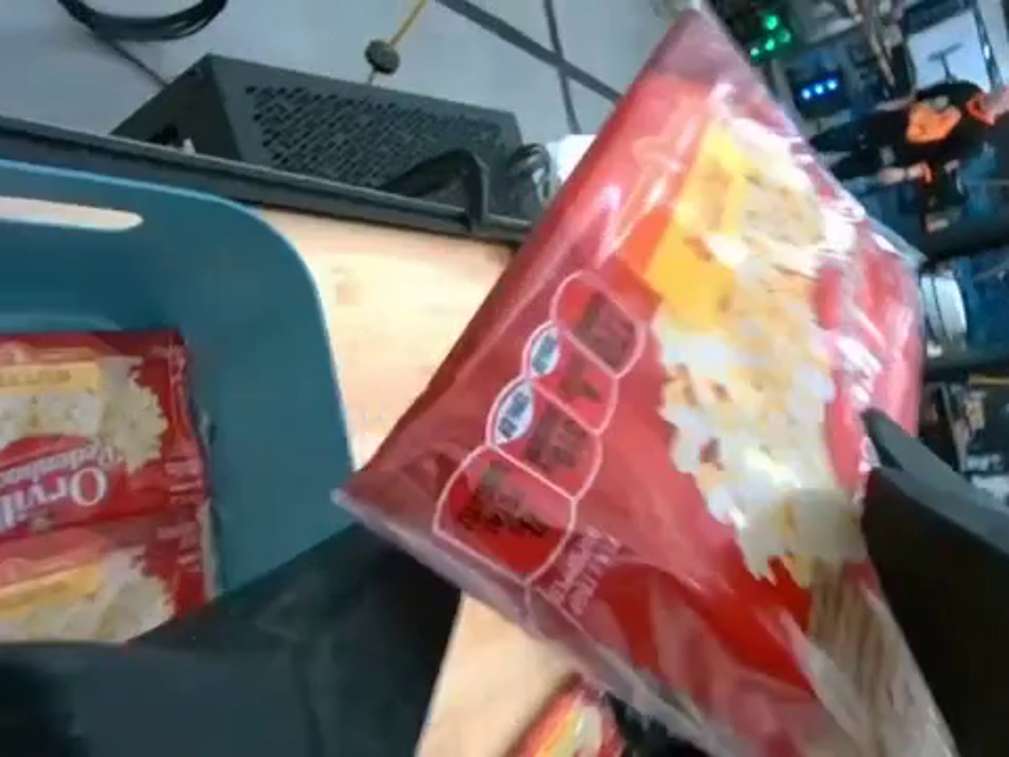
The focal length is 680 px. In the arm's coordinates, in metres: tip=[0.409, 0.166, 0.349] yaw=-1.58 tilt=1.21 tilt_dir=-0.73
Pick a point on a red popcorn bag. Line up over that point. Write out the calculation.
Red popcorn bag: pixel (64, 448)
Going straight down, the gripper lands at: (667, 503)
Offset right in the image ≈ 0.033 m (measured parallel to the ground, though from here the point appears left of the landing spot)
Offset up in the image ≈ 0.076 m
Image right, in the arm's axes = (cos(yaw), sin(yaw)) = (cos(-1.58), sin(-1.58)) = (-0.009, -1.000)
Image up, in the arm's axes = (-sin(yaw), cos(yaw)) = (1.000, -0.009)
Move = offset right · image right + offset up · image up = 0.033 · (-0.009, -1.000) + 0.076 · (1.000, -0.009) = (0.076, -0.034) m
Target = tip + move = (0.409, 0.166) + (0.076, -0.034) = (0.485, 0.132) m
Length of the move = √(0.076² + (-0.034)²) = 0.083 m
Lined up before moving (within 0.02 m)? 0.083 ≥ 0.02, so no
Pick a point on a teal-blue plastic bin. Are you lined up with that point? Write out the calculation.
Teal-blue plastic bin: pixel (200, 274)
Going straight down, the gripper lands at: (667, 503)
Offset right in the image ≈ 0.047 m (measured parallel to the ground, though from here the point appears left of the landing spot)
Offset up in the image ≈ 0.165 m
Image right, in the arm's axes = (cos(yaw), sin(yaw)) = (cos(-1.58), sin(-1.58)) = (-0.009, -1.000)
Image up, in the arm's axes = (-sin(yaw), cos(yaw)) = (1.000, -0.009)
Move = offset right · image right + offset up · image up = 0.047 · (-0.009, -1.000) + 0.165 · (1.000, -0.009) = (0.165, -0.048) m
Target = tip + move = (0.409, 0.166) + (0.165, -0.048) = (0.574, 0.118) m
Length of the move = √(0.165² + (-0.048)²) = 0.172 m
Lined up (within 0.02 m)? 0.172 ≥ 0.02, so no
